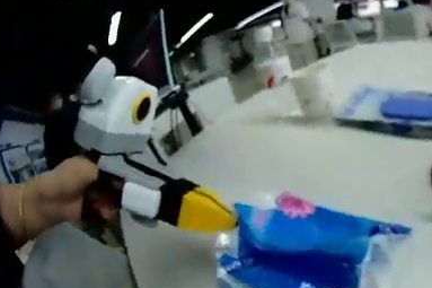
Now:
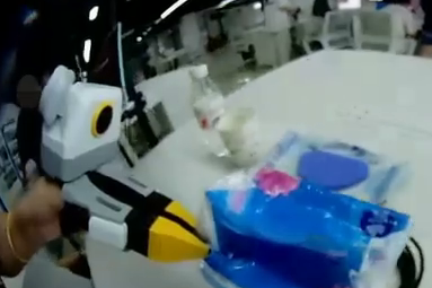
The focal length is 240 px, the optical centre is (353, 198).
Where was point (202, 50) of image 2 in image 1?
[227, 70]
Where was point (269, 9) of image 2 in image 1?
[290, 22]
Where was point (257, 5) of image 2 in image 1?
[276, 22]
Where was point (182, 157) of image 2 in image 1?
[237, 129]
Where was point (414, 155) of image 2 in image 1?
out of view
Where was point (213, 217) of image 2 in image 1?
moved
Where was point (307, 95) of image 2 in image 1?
[361, 71]
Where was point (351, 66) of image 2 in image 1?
[393, 51]
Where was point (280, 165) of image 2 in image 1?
[357, 112]
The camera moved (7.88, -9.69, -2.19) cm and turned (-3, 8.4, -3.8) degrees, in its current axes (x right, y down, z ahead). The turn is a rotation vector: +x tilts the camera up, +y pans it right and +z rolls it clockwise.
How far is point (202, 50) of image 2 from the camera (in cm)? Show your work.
In image 1: (227, 70)
Lens distortion: too large to triangulate
Estimated depth ≈ 362.5 cm
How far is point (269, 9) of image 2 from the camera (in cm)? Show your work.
In image 1: (290, 22)
Lens distortion: too large to triangulate
Estimated depth ≈ 239.8 cm
